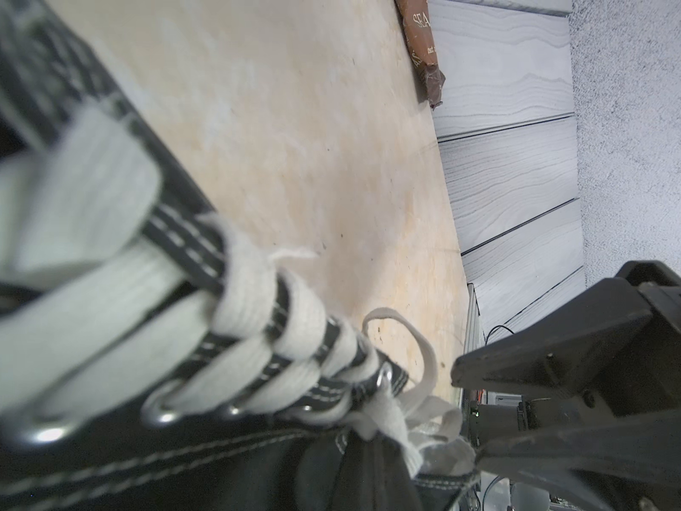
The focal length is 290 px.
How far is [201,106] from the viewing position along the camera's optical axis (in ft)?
0.326

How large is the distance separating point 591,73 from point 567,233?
23.8cm

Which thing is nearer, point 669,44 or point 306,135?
point 306,135

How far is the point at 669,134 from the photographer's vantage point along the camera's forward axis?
396 millimetres

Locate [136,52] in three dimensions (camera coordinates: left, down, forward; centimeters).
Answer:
(5.4, -5.1, 8.4)

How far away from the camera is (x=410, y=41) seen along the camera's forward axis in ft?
1.184

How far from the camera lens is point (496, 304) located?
60.1cm

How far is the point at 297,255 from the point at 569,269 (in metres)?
0.607

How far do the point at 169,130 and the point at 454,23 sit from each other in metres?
0.531

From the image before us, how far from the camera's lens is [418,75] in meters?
0.405

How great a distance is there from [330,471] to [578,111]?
1.922 ft

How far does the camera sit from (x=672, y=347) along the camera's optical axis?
9.1 cm

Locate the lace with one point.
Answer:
(422, 353)

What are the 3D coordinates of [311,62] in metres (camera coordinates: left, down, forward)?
(0.015, -0.098, 0.163)

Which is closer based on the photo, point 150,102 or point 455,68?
point 150,102

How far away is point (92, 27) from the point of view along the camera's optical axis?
76 mm

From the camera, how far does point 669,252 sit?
44.3cm

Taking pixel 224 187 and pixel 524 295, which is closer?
pixel 224 187
